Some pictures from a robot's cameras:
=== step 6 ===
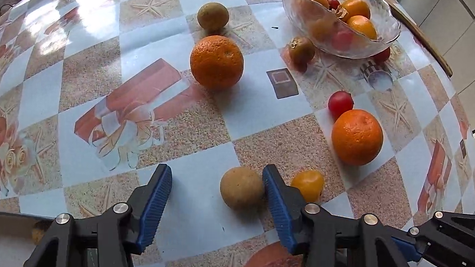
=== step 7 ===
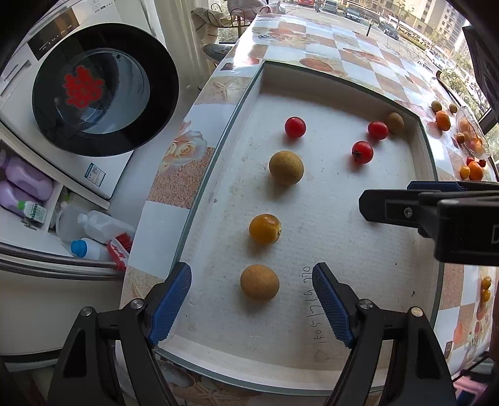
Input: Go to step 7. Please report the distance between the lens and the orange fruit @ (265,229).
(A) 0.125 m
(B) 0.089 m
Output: (A)
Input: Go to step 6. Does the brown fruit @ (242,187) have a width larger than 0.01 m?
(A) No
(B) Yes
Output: (B)
